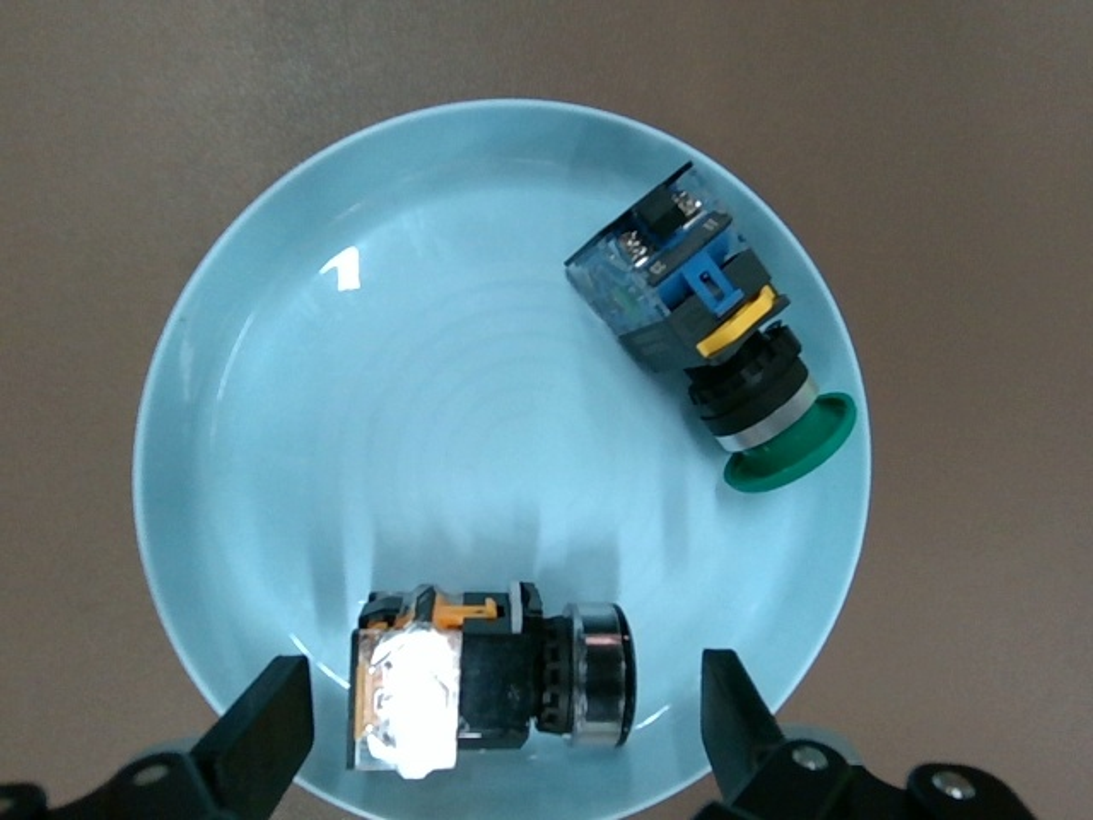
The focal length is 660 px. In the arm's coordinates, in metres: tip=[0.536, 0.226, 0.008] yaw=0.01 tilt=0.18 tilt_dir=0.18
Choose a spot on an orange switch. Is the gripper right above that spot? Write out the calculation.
Orange switch: pixel (489, 675)
Going straight down, the gripper lands at: (510, 667)
Error right in the image ≈ -0.006 m
Error up in the image ≈ 0.004 m
Image right, in the arm's axes = (cos(yaw), sin(yaw)) = (cos(0.01), sin(0.01)) = (1.000, 0.010)
Image up, in the arm's axes = (-sin(yaw), cos(yaw)) = (-0.010, 1.000)
Move = error right × image right + error up × image up = -0.006 × (1.000, 0.010) + 0.004 × (-0.010, 1.000) = (-0.006, 0.004) m
Goal = tip + move = (0.536, 0.226) + (-0.006, 0.004) = (0.530, 0.230) m
Distance to move = √((-0.006)² + 0.004²) = 0.007 m
Lined up (within 0.02 m)? 0.007 < 0.02, so yes
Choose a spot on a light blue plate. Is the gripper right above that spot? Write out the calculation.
Light blue plate: pixel (427, 427)
Going straight down, the gripper lands at: (510, 667)
Error right in the image ≈ -0.017 m
Error up in the image ≈ 0.059 m
Image right, in the arm's axes = (cos(yaw), sin(yaw)) = (cos(0.01), sin(0.01)) = (1.000, 0.010)
Image up, in the arm's axes = (-sin(yaw), cos(yaw)) = (-0.010, 1.000)
Move = error right × image right + error up × image up = -0.017 × (1.000, 0.010) + 0.059 × (-0.010, 1.000) = (-0.018, 0.059) m
Goal = tip + move = (0.536, 0.226) + (-0.018, 0.059) = (0.518, 0.285) m
Distance to move = √((-0.018)² + 0.059²) = 0.062 m
Lined up (within 0.02 m)? 0.062 ≥ 0.02, so no
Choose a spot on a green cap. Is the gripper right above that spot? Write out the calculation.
Green cap: pixel (794, 448)
Going straight down, the gripper lands at: (510, 667)
Error right in the image ≈ 0.074 m
Error up in the image ≈ 0.052 m
Image right, in the arm's axes = (cos(yaw), sin(yaw)) = (cos(0.01), sin(0.01)) = (1.000, 0.010)
Image up, in the arm's axes = (-sin(yaw), cos(yaw)) = (-0.010, 1.000)
Move = error right × image right + error up × image up = 0.074 × (1.000, 0.010) + 0.052 × (-0.010, 1.000) = (0.073, 0.053) m
Goal = tip + move = (0.536, 0.226) + (0.073, 0.053) = (0.609, 0.279) m
Distance to move = √(0.073² + 0.053²) = 0.090 m
Lined up (within 0.02 m)? 0.090 ≥ 0.02, so no
